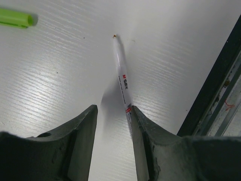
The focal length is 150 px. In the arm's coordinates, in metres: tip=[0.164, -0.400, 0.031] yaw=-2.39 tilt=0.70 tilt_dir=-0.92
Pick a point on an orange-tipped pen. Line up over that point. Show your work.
Orange-tipped pen: pixel (122, 75)
Spot straight below the gripper: (120, 105)
Error right in the image ~ 0.003 m
Error up in the image ~ 0.034 m
Image right, in the arm's axes = (cos(yaw), sin(yaw)) = (cos(-2.39), sin(-2.39)) = (-0.731, -0.683)
Image up, in the arm's axes = (-sin(yaw), cos(yaw)) = (0.683, -0.731)
Move = error right * image right + error up * image up = 0.003 * (-0.731, -0.683) + 0.034 * (0.683, -0.731) = (0.021, -0.027) m
Target = tip + move = (0.164, -0.400) + (0.021, -0.027) = (0.185, -0.427) m
Length of the move = sqrt(0.021**2 + (-0.027)**2) = 0.034 m
Lined up to begin with (within 0.02 m)? 0.034 >= 0.02, so no
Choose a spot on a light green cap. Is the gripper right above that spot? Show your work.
Light green cap: pixel (15, 19)
Spot straight below the gripper: (120, 105)
Error right in the image ~ -0.097 m
Error up in the image ~ 0.088 m
Image right, in the arm's axes = (cos(yaw), sin(yaw)) = (cos(-2.39), sin(-2.39)) = (-0.731, -0.683)
Image up, in the arm's axes = (-sin(yaw), cos(yaw)) = (0.683, -0.731)
Move = error right * image right + error up * image up = -0.097 * (-0.731, -0.683) + 0.088 * (0.683, -0.731) = (0.131, 0.002) m
Target = tip + move = (0.164, -0.400) + (0.131, 0.002) = (0.295, -0.398) m
Length of the move = sqrt(0.131**2 + 0.002**2) = 0.131 m
Lined up (within 0.02 m)? 0.131 >= 0.02, so no
